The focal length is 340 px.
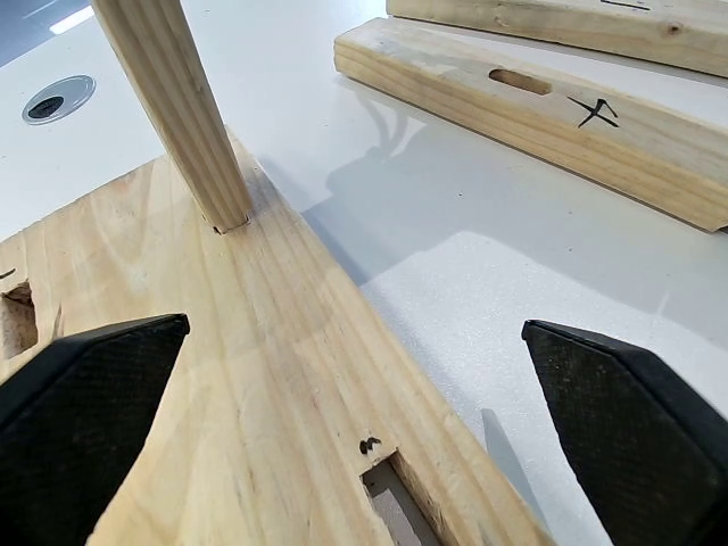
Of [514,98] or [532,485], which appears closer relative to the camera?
[532,485]

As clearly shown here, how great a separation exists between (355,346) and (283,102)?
0.187 meters

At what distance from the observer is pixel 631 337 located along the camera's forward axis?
0.418 ft

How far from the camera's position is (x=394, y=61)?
19.5cm

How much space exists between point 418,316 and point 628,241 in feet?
0.307

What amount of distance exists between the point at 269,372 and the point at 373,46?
0.646ft

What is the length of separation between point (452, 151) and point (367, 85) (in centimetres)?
8.2

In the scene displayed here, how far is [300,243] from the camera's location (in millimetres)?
139

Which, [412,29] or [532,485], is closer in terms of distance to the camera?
[532,485]

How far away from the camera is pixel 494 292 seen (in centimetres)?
14.4

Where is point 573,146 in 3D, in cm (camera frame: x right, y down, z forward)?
(9.4, -6.8, 15.5)

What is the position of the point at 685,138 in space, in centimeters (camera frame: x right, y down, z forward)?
(12.9, -6.4, 13.8)

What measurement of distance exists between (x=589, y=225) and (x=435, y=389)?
4.26 inches

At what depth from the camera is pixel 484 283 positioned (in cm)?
14.6

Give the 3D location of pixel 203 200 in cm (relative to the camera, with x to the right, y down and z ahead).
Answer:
(-6.4, -3.9, 13.8)

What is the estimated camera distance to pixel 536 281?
0.471ft

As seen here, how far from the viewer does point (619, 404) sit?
0.207 feet

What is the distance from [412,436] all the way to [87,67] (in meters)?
0.376

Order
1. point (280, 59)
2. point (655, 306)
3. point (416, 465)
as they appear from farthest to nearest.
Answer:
point (280, 59) → point (655, 306) → point (416, 465)

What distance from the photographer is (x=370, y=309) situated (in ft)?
0.393

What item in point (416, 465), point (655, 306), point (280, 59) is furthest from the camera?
point (280, 59)

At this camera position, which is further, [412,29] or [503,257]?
[412,29]

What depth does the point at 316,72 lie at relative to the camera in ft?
0.775
